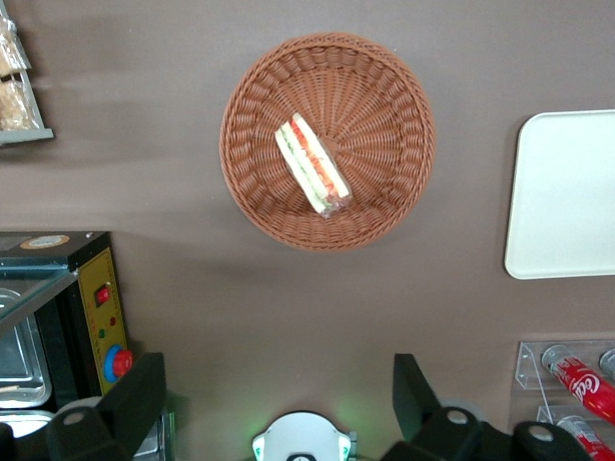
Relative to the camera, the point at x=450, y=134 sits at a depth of 580 mm.
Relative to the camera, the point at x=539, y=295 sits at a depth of 660 mm.
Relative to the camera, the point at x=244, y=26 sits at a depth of 538 mm.
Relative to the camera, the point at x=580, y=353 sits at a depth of 689 mm.
